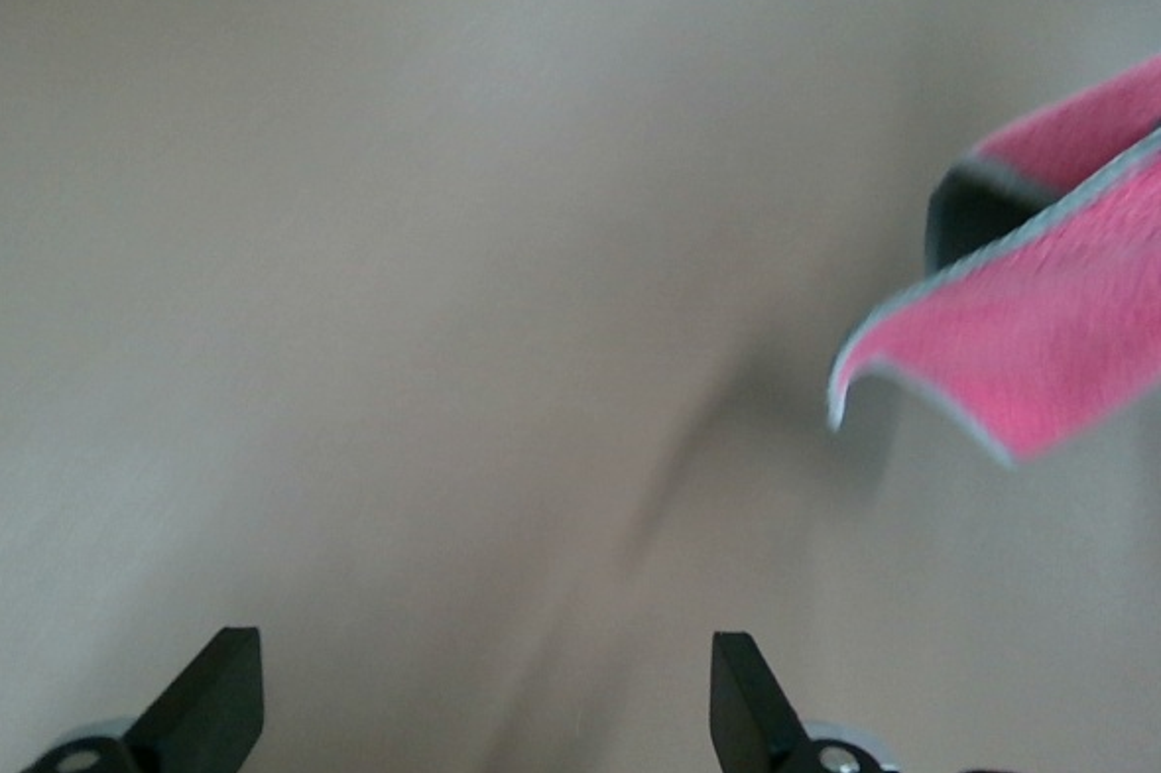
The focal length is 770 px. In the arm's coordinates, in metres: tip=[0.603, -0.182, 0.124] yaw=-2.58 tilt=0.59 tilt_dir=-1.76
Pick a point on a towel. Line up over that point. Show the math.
Towel: at (1028, 331)
Going straight down, the gripper lands at: (367, 640)
Error right in the image ≈ 0.208 m
Error up in the image ≈ 0.102 m
Image right, in the arm's axes = (cos(yaw), sin(yaw)) = (cos(-2.58), sin(-2.58)) = (-0.846, -0.533)
Image up, in the arm's axes = (-sin(yaw), cos(yaw)) = (0.533, -0.846)
Move = error right * image right + error up * image up = 0.208 * (-0.846, -0.533) + 0.102 * (0.533, -0.846) = (-0.122, -0.197) m
Goal = tip + move = (0.603, -0.182) + (-0.122, -0.197) = (0.481, -0.379) m
Distance to move = sqrt((-0.122)^2 + (-0.197)^2) = 0.232 m
Already lined up (within 0.02 m)? 0.232 >= 0.02, so no
